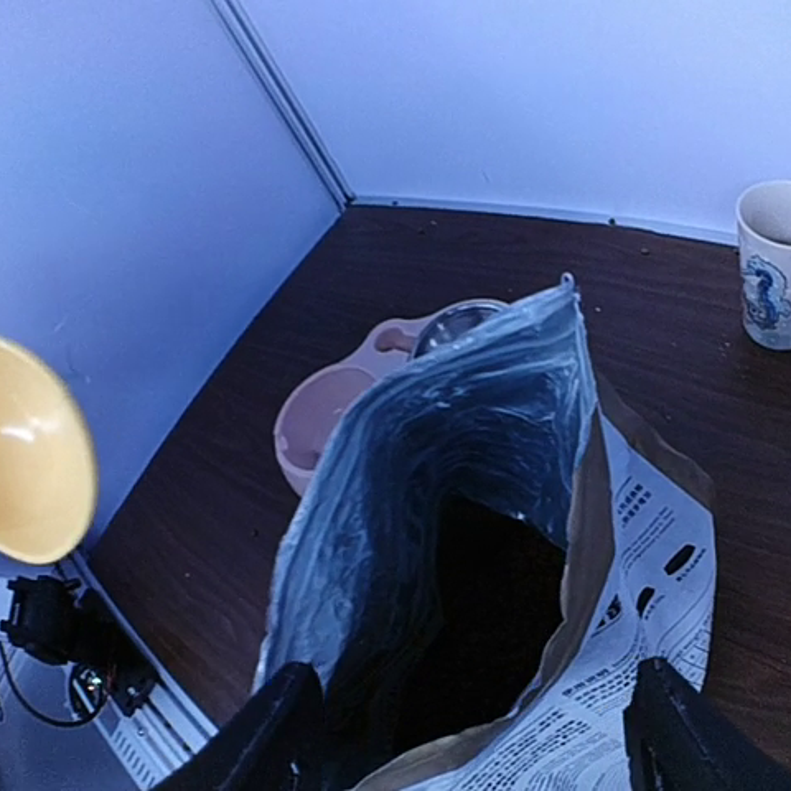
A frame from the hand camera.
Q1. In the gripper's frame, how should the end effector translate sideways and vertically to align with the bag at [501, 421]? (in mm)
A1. right 14 millimetres, down 23 millimetres

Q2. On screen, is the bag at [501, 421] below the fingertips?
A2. no

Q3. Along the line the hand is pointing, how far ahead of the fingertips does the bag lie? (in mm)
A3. 158 millimetres

